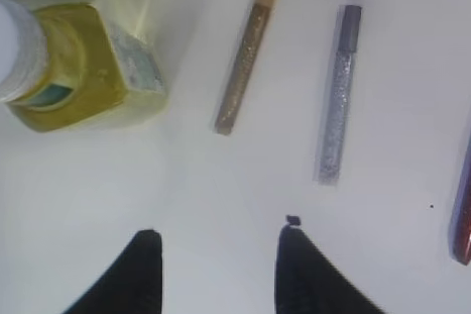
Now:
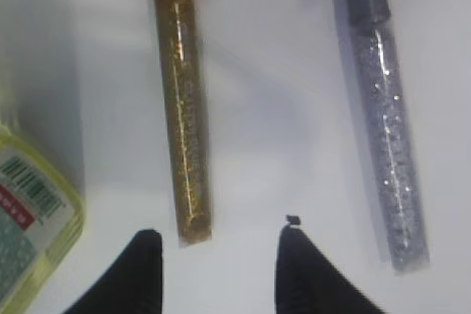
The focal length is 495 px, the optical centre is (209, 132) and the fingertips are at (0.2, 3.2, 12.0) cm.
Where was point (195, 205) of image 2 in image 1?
[231, 111]
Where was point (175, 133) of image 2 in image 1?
[237, 68]
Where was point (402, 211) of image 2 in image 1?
[333, 147]
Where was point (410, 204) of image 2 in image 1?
[338, 146]
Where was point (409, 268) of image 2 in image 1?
[326, 181]
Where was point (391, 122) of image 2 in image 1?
[341, 100]
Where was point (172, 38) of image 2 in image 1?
[255, 25]
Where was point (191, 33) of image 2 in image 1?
[264, 26]
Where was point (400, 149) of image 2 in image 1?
[341, 115]
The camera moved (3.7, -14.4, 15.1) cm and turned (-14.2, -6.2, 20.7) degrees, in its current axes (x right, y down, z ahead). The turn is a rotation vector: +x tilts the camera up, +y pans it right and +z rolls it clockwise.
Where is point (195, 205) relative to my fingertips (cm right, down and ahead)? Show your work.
Same point in image 1: (231, 111)
Lens distortion: small
With the camera's turn undone = (231, 111) rotated by (14.2, 6.2, -20.7) degrees = (254, -31)
Parallax in y = -31 - 205 = -236 px
Pixels from centre = -31 - 132 = -163 px
Depth = (focal length * move down - pixels from centre * move ahead) / parallax = (495 * (-14.4) - (-163) * 15.1) / (-236) = (-7128 - (-2461.3)) / (-236) = -4666.7 / (-236) = 19.8 cm
Right of the camera = (x - centre x) * depth / focal length = (195 - 209) * 19.8 / 495 = -0.6 cm
Down from the camera = (y - centre y) * depth / focal length = (205 - 132) * 19.8 / 495 = 2.9 cm
From the fingertips = (right, down, depth) - fingertips = (-0.6, 2.9, 19.8) - (0.2, 3.2, 12.0) = (-0.8, -0.3, 7.8) cm
Would closing now pinch that exact spot? no
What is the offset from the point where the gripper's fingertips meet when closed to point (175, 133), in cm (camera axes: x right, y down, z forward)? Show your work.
Same point in image 1: (237, 68)
Lens distortion: small
With the camera's turn undone = (237, 68) rotated by (14.2, 6.2, -20.7) degrees = (244, -79)
Parallax in y = -79 - 133 = -212 px
Pixels from centre = -79 - 132 = -211 px
Depth = (focal length * move down - pixels from centre * move ahead) / parallax = (495 * (-14.4) - (-211) * 15.1) / (-212) = (-7128 - (-3186.1)) / (-212) = -3941.9 / (-212) = 18.6 cm
Right of the camera = (x - centre x) * depth / focal length = (175 - 209) * 18.6 / 495 = -1.3 cm
Down from the camera = (y - centre y) * depth / focal length = (133 - 132) * 18.6 / 495 = 0.0 cm
From the fingertips = (right, down, depth) - fingertips = (-1.3, 0.0, 18.6) - (0.2, 3.2, 12.0) = (-1.5, -3.2, 6.6) cm
Would closing now pinch that exact spot? no
